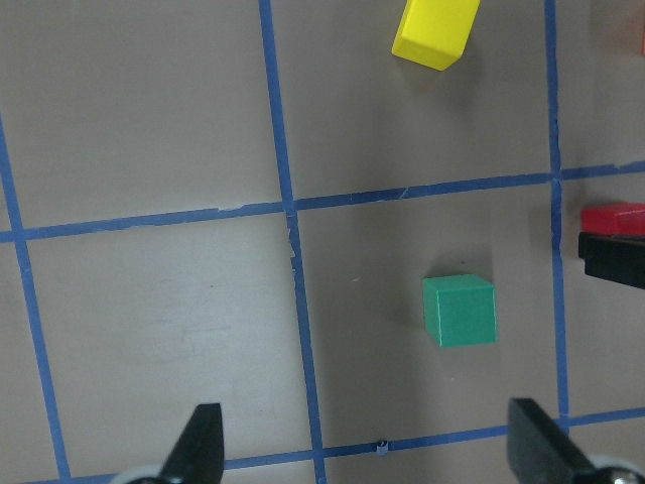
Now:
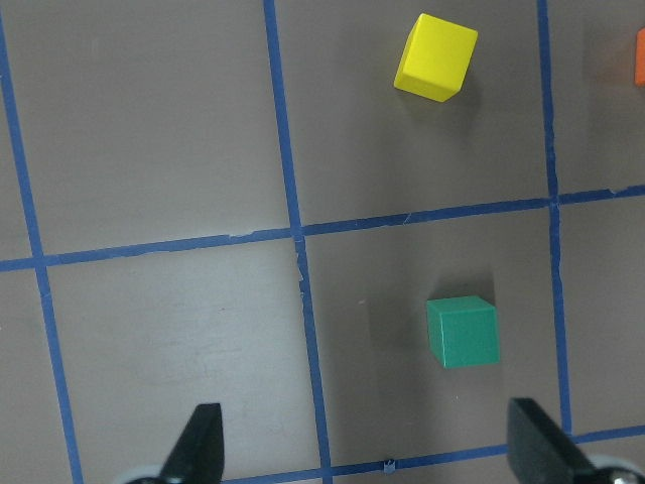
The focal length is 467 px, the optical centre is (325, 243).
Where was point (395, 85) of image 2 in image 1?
[393, 51]
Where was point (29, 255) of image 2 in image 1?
[8, 228]
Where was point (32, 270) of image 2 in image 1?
[11, 244]
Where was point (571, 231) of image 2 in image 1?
[573, 208]
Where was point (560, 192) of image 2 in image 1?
[563, 167]
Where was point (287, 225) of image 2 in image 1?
[279, 199]
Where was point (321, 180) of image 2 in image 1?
[315, 152]
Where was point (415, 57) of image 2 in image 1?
[415, 21]
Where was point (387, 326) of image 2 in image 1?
[382, 304]
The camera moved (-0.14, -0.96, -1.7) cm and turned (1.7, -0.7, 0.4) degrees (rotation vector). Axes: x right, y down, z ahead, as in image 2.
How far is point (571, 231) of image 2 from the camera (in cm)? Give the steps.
Match in image 1: (573, 208)
Lens distortion: small
Corrected for the turn = (573, 208) rotated by (-1.7, 0.7, -0.4) degrees = (580, 220)
Parallax in y = 220 − 231 = -11 px
Pixels from centre = 220 − 243 = -23 px
Depth = (focal length × move down − pixels from centre × move ahead) ÷ parallax = (467 × (-0.96) − (-23) × (-1.7)) ÷ (-11) = (-448.32 − 39.1) ÷ (-11) = -487.42 ÷ (-11) = 44.3 cm
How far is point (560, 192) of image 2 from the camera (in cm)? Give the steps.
Match in image 1: (563, 167)
Lens distortion: small
Corrected for the turn = (563, 167) rotated by (-1.7, 0.7, -0.4) degrees = (569, 179)
Parallax in y = 179 − 192 = -13 px
Pixels from centre = 179 − 243 = -64 px
Depth = (focal length × move down − pixels from centre × move ahead) ÷ parallax = (467 × (-0.96) − (-64) × (-1.7)) ÷ (-13) = (-448.32 − 108.8) ÷ (-13) = -557.12 ÷ (-13) = 42.9 cm
